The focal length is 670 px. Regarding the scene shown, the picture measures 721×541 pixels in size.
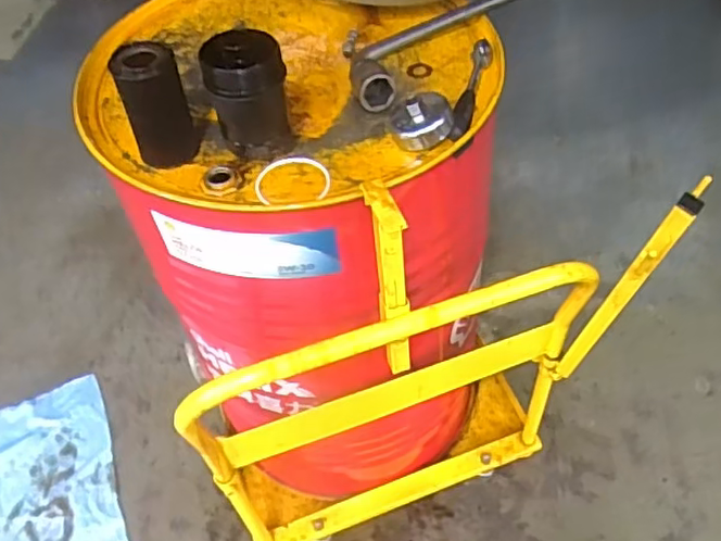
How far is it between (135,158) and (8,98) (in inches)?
69.90

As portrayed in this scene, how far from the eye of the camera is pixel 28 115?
222.4 cm

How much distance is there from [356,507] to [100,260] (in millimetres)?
1082

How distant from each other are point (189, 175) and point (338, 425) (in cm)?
45.5

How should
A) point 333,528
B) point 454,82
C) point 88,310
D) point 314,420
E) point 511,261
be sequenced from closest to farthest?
point 454,82
point 314,420
point 333,528
point 88,310
point 511,261

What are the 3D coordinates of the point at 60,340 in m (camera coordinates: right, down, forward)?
(-0.775, 0.181, 1.775)

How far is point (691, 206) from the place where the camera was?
28.57 inches

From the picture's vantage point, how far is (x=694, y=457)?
146.3 centimetres

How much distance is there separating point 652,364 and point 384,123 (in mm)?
1032

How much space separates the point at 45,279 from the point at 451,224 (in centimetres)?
136.2

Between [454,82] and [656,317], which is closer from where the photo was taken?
[454,82]

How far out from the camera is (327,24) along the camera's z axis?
0.995 meters

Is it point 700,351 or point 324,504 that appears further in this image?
point 700,351

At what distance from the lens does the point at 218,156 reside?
32.36 inches

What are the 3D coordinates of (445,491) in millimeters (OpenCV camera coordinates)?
(184, 476, 1434)

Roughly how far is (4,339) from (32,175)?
1.858ft

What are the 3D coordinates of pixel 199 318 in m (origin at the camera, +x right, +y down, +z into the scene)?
(-0.250, 0.075, 1.057)

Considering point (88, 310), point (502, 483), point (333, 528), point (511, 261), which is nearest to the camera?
point (333, 528)

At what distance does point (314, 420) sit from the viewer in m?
1.023

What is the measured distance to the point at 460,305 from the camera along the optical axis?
81.1 cm

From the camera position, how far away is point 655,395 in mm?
1516

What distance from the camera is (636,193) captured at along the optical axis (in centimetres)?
191.0

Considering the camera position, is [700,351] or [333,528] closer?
[333,528]
